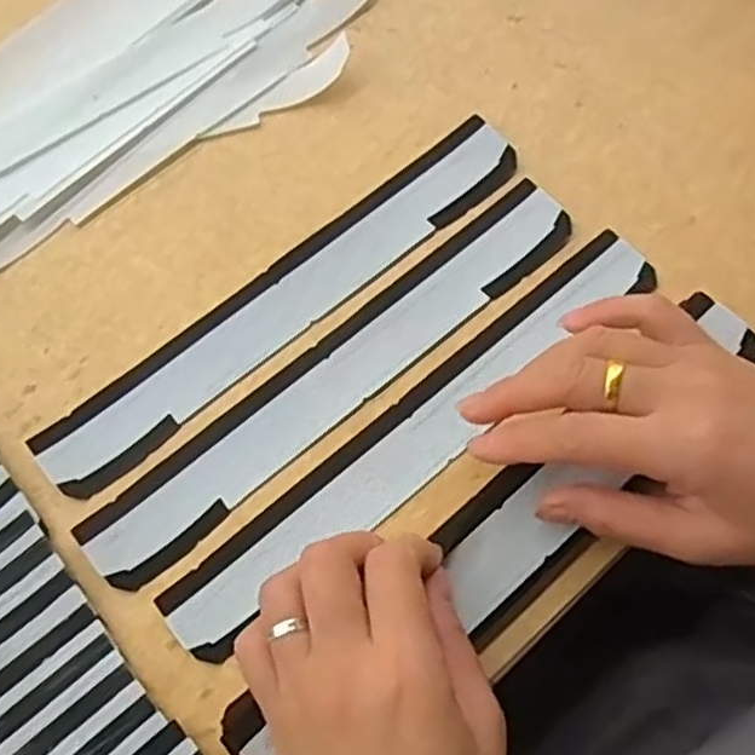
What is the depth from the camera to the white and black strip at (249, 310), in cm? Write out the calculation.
Opposite edges: (47, 476), (507, 141)
True span parallel to the image plane ≈ 26.1 cm
Span in pixels = sqrt((507 - 47)^2 + (476 - 141)^2) = 569 px
Focal length ≈ 760 px
Depth = focal length * true span / span in pixels = 760 * 26.1 / 569 = 34.9 cm
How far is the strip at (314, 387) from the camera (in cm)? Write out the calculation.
Opposite edges: (101, 574), (557, 204)
True span parallel to the image plane ≈ 26.1 cm
Span in pixels = sqrt((557 - 101)^2 + (574 - 204)^2) = 587 px
Depth = focal length * true span / span in pixels = 760 * 26.1 / 587 = 33.8 cm
